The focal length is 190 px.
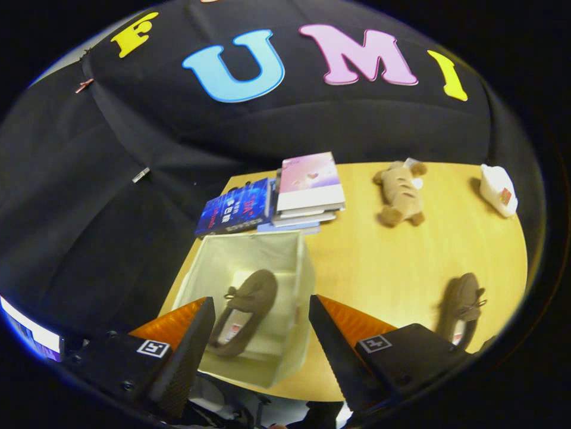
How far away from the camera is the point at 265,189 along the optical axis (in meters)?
0.57

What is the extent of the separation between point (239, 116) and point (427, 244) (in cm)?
75.6

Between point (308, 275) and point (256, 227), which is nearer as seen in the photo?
point (308, 275)

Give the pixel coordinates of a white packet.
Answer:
(498, 189)

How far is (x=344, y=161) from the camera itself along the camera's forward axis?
731 millimetres

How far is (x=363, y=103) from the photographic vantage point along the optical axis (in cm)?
52.0

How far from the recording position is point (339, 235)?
1.576 feet

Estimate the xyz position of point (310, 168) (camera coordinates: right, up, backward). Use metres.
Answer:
(0.075, 0.155, -0.565)

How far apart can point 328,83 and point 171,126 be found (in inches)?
26.41

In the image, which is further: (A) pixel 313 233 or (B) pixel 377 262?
(A) pixel 313 233

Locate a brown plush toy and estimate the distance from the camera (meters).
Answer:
(400,193), 0.434 meters

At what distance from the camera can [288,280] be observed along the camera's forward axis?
0.42 meters

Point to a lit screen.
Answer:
(31, 333)

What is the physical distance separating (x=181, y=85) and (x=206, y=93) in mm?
124

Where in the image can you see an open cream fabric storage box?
[294,262]

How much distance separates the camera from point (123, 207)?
689 mm

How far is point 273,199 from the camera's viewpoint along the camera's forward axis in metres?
0.55

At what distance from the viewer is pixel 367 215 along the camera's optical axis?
0.50 meters

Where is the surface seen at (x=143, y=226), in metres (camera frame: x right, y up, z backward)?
(-0.686, -0.059, -0.769)

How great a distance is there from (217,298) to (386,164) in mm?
718

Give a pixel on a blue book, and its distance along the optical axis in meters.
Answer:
(236, 208), 0.566 meters

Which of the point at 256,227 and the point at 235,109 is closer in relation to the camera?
the point at 256,227

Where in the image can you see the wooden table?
[388, 262]
